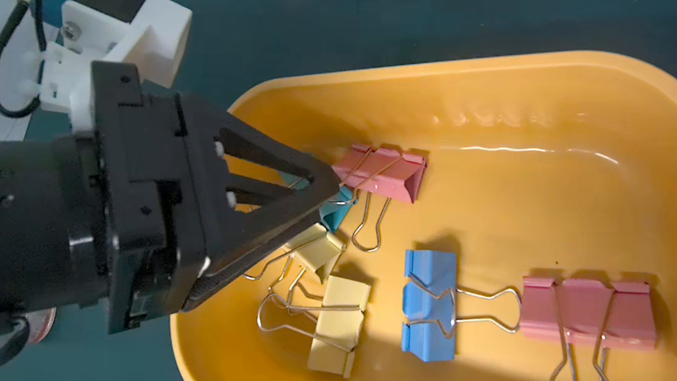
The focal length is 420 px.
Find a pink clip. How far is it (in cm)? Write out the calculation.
Pixel: (384, 172)
Endpoints: (340, 161), (421, 180)
Apparent size = sqrt((421 - 340)**2 + (180 - 161)**2) = 83 px
Real size ~ 5.3 cm
Distance = focal length * real size / apparent size = 420 * 5.3 / 83 = 26.8 cm
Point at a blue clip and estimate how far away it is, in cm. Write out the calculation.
Pixel: (430, 303)
Endpoints: (402, 305), (455, 307)
Apparent size = sqrt((455 - 402)**2 + (307 - 305)**2) = 53 px
Real size ~ 2.8 cm
Distance = focal length * real size / apparent size = 420 * 2.8 / 53 = 22.2 cm
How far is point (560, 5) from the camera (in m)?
0.238
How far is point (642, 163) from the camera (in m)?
0.193
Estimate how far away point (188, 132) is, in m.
0.159
